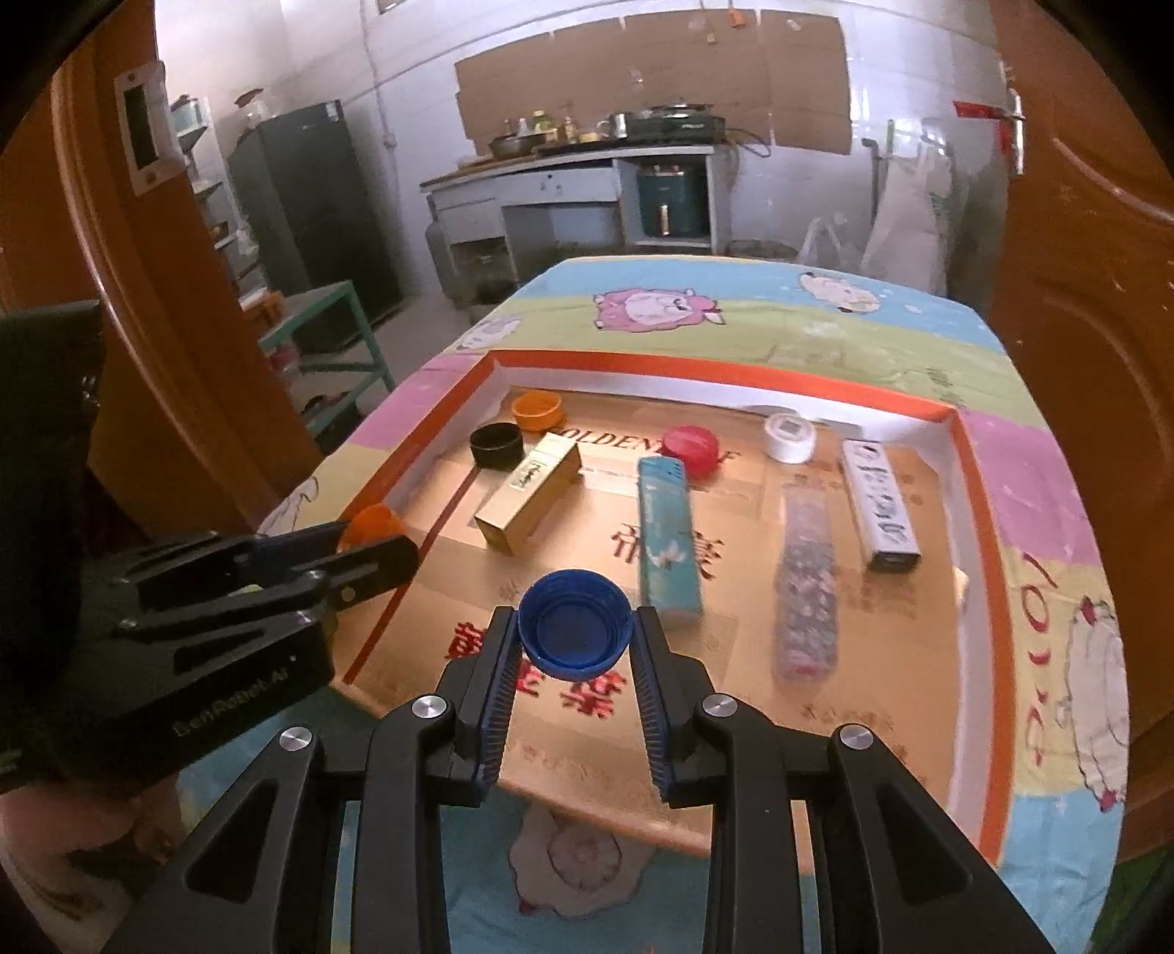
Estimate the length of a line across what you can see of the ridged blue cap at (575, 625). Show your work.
Physical size ≈ 3.1 cm
Edge pixels: (575, 569), (575, 682)
Size in pixels = 682 - 569 = 113 px
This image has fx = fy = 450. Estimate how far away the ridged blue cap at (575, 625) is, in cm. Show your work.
Distance from the camera = focal length · physical size / size in pixels = 450 · 3.1 / 113 = 12.3 cm
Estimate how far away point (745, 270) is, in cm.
43.2
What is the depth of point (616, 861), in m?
0.115
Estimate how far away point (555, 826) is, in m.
0.126
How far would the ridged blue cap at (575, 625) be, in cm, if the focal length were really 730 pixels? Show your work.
Distance from the camera = focal length · physical size / size in pixels = 730 · 3.1 / 113 = 20.0 cm
